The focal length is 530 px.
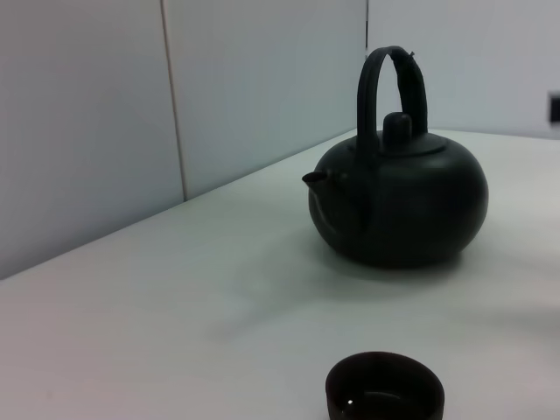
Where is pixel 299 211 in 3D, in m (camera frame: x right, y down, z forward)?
(0.025, -0.001, 0.517)

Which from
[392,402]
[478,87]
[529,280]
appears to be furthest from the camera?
[478,87]

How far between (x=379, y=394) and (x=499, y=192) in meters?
0.343

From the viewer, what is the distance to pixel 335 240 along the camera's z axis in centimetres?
40.0

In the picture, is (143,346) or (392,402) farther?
(143,346)

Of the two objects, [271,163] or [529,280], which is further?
[271,163]

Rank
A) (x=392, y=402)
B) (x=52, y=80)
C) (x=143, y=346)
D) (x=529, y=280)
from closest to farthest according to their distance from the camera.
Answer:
(x=392, y=402), (x=143, y=346), (x=529, y=280), (x=52, y=80)

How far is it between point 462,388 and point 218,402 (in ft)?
0.409

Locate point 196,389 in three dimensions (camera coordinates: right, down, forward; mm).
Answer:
(-41, 94, 283)

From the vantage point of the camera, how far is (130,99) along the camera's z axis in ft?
1.581

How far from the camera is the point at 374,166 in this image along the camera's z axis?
1.201 feet

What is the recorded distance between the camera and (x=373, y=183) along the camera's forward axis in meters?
0.365

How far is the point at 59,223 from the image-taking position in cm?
45.2

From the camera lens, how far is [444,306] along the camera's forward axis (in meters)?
0.346

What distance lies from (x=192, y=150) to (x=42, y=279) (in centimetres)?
20.8

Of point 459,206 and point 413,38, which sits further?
point 413,38

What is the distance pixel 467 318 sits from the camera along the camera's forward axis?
0.332 meters

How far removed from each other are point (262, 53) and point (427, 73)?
0.964ft

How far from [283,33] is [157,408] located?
487 mm

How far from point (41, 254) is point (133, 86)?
16.6cm

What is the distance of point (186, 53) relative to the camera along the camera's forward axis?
52.4cm

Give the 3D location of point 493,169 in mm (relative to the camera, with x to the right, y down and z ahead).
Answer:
(248, -49, 609)

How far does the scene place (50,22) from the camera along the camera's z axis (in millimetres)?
410
